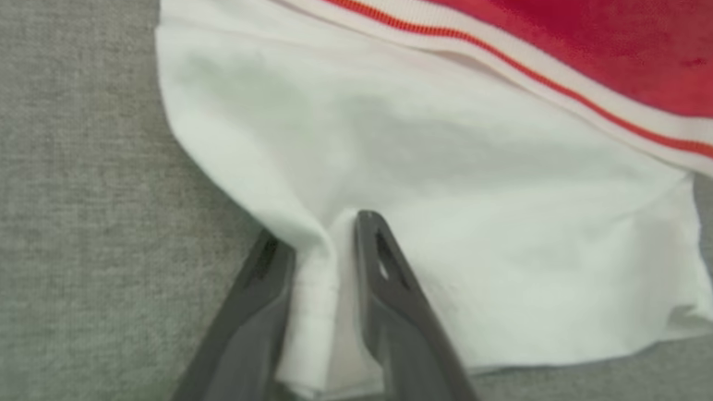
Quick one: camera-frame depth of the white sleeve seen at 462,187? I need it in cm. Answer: roughly 11.0 cm
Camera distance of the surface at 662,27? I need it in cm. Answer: roughly 12.3 cm
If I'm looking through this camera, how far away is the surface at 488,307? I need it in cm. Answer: roughly 10.2 cm
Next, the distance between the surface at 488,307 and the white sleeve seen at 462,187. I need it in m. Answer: roughly 0.029 m
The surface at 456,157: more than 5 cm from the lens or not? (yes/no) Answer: yes
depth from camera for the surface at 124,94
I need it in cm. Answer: roughly 9.3 cm
